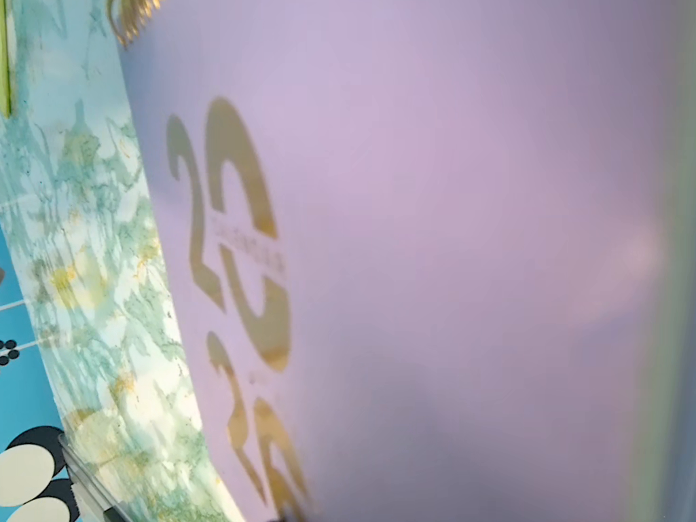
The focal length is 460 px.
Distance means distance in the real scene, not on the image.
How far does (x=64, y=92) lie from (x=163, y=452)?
0.732ft

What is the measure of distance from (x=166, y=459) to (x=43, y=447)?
474 mm

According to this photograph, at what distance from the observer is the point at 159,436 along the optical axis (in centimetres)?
31.3

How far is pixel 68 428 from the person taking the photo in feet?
1.91

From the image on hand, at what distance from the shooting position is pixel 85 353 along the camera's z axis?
16.36 inches

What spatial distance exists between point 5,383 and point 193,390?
1.755 ft

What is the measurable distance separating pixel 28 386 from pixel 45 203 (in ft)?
1.23

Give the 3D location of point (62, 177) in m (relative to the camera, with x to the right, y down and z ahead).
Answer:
(-0.200, -0.054, 0.337)

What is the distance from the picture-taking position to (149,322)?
27.8cm

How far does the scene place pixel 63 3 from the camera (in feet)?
0.84

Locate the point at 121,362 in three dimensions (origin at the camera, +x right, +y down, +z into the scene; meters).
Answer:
(-0.163, 0.070, 0.338)

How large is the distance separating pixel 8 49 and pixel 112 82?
183 mm

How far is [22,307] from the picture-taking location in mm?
627

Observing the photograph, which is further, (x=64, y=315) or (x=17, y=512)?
(x=17, y=512)

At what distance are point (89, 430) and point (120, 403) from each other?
152mm

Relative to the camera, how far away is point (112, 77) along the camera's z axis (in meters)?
0.23

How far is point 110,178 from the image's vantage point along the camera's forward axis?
0.885 ft

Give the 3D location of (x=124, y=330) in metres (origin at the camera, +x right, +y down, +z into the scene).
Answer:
(-0.150, 0.045, 0.316)

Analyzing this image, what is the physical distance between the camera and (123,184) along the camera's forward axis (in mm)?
257
